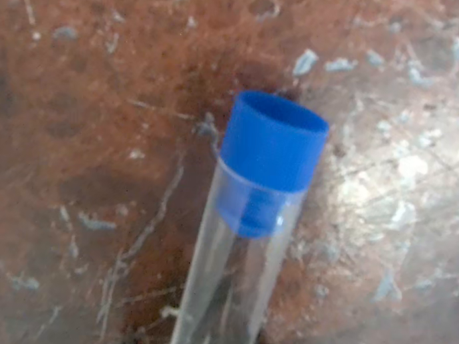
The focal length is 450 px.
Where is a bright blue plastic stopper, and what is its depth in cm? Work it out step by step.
Position in the image: (273, 140)
Opposite edges: (220, 153), (309, 182)
Apparent span = sqrt((309 - 220)^2 + (182 - 153)^2) = 94 px
True span: about 1.4 cm
Distance from the camera = focal length * true span / apparent span = 450 * 1.4 / 94 = 6.7 cm
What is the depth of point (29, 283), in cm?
9.1
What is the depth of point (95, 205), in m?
0.086
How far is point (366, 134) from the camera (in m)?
0.080
